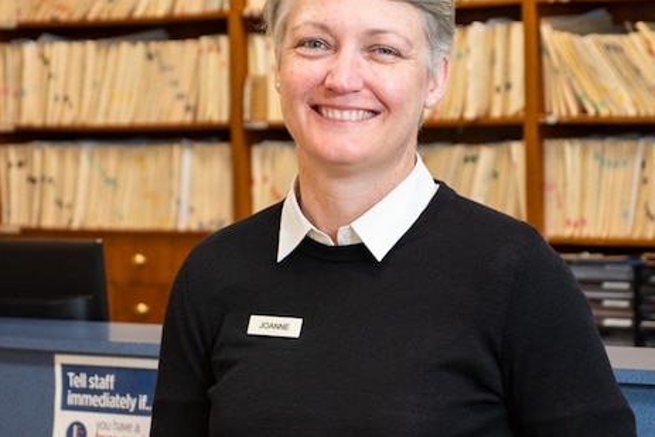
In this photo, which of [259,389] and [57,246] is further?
[57,246]

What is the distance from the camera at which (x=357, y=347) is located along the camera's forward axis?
4.23ft

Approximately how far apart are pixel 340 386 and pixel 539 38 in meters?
3.20

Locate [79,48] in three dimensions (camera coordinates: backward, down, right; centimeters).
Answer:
(-502, -59, -86)

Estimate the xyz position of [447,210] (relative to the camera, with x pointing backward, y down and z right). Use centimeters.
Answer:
(-135, -1, 11)

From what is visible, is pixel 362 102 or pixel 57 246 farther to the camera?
pixel 57 246

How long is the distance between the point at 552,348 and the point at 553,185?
10.5 ft

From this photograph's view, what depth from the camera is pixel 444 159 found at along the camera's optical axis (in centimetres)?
458

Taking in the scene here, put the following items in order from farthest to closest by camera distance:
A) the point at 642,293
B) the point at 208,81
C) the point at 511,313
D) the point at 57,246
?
the point at 208,81, the point at 642,293, the point at 57,246, the point at 511,313

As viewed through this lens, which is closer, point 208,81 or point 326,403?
point 326,403

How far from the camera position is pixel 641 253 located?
4.37 metres

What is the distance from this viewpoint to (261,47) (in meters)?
4.77

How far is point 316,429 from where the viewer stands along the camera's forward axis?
1.27 metres

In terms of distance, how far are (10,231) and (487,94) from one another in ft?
6.03

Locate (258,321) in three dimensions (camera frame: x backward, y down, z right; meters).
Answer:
(-1.34, 0.10, -0.06)

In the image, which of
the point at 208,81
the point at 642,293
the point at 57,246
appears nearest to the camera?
the point at 57,246

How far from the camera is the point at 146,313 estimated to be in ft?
16.3

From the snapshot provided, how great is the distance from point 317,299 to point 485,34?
126 inches

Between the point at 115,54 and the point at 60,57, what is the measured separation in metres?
0.22

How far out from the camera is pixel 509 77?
441 centimetres

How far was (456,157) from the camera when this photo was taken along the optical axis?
180 inches

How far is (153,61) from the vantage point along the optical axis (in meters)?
4.93

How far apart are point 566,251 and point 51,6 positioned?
1960mm
